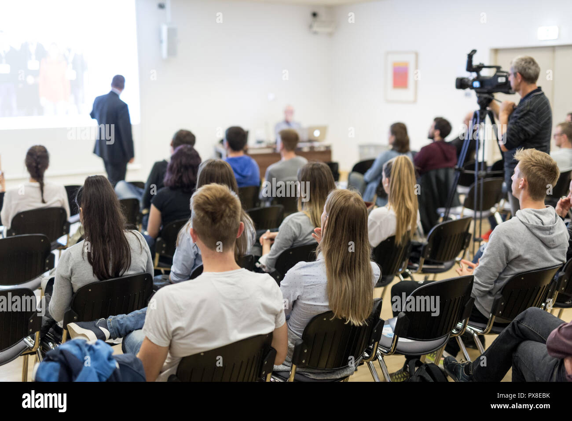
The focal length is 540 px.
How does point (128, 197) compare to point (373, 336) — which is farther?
point (128, 197)

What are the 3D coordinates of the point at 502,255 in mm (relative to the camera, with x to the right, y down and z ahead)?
(996, 208, 2492)

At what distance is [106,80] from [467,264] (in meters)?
6.48

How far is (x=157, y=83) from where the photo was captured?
8727 mm

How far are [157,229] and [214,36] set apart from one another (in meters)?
6.35

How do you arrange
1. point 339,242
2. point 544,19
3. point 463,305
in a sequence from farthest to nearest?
point 544,19, point 463,305, point 339,242

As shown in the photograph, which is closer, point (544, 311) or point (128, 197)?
point (544, 311)

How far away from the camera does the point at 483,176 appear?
4402 mm

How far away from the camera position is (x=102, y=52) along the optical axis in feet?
25.5

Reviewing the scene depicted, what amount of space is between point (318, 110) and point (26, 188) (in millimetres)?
7430

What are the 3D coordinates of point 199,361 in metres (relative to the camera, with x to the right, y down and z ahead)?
(-0.27, 0.47, 1.70)

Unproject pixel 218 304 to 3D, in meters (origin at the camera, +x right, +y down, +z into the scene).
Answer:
(-0.21, 0.29, 1.67)

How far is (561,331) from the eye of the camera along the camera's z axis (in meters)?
1.90

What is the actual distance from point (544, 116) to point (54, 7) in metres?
6.28

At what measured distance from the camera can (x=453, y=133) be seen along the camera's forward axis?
881cm

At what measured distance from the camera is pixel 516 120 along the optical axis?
4027mm

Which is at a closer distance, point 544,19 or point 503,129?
point 503,129

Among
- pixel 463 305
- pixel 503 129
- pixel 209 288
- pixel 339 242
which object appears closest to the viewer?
pixel 209 288

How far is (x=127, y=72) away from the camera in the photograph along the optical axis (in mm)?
8172

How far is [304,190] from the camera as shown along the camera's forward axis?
121 inches

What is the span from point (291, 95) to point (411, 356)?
27.2 ft

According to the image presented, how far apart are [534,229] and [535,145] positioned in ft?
5.94

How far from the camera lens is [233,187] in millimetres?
3070
